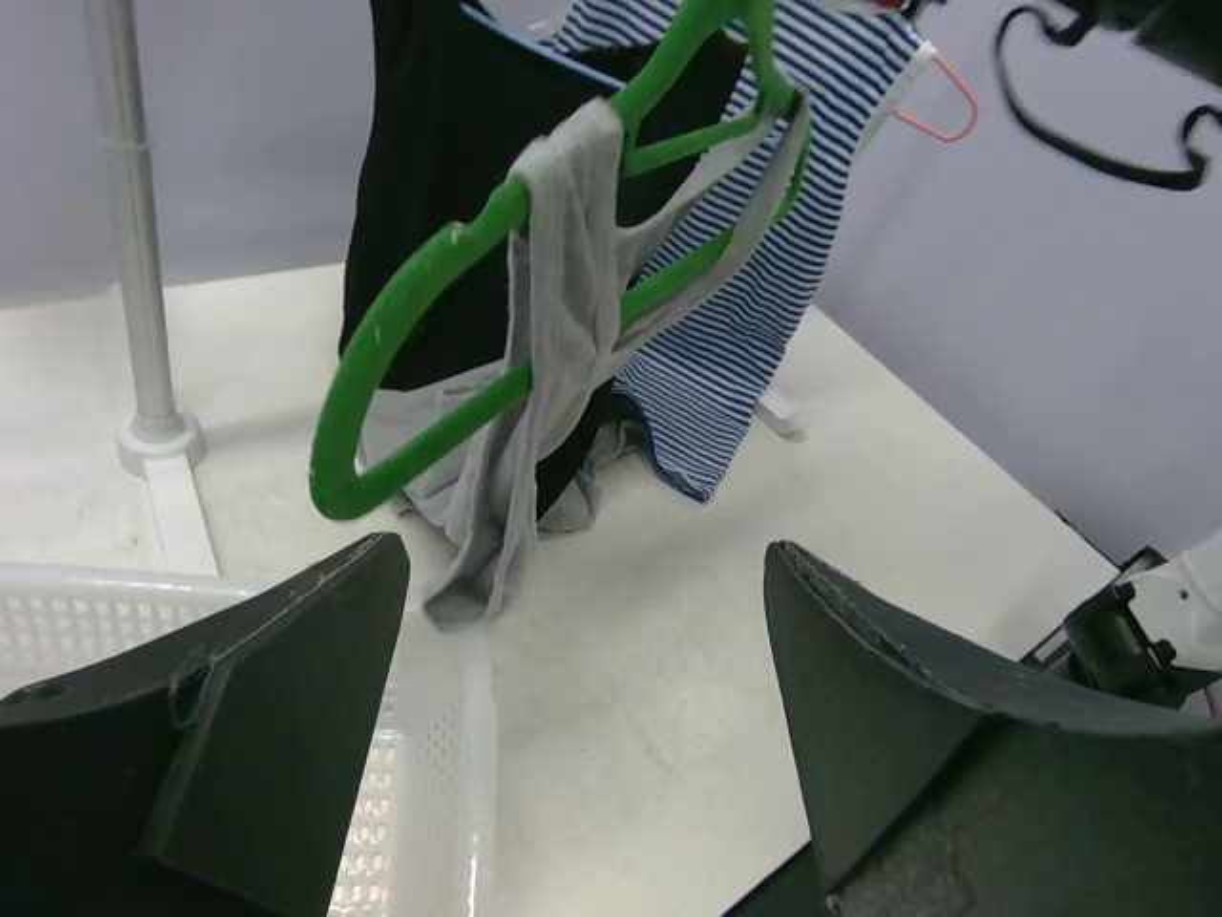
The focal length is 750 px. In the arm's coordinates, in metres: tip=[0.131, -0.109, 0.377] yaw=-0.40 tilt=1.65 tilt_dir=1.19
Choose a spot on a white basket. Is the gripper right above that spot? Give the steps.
White basket: pixel (417, 854)
Spot straight below the gripper: below the picture
Offset right in the picture ≈ -0.011 m
Offset up in the picture ≈ 0.039 m
Picture right, in the arm's axes = (cos(yaw), sin(yaw)) = (cos(-0.40), sin(-0.40)) = (0.921, -0.389)
Picture up, in the arm's axes = (-sin(yaw), cos(yaw)) = (0.389, 0.921)
Move = offset right · picture right + offset up · picture up = -0.011 · (0.921, -0.389) + 0.039 · (0.389, 0.921) = (0.005, 0.040) m
New position = tip + move = (0.131, -0.109) + (0.005, 0.040) = (0.136, -0.069) m
Length of the move = √(0.005² + 0.040²) = 0.040 m
Lined up (within 0.02 m)? 0.040 ≥ 0.02, so no
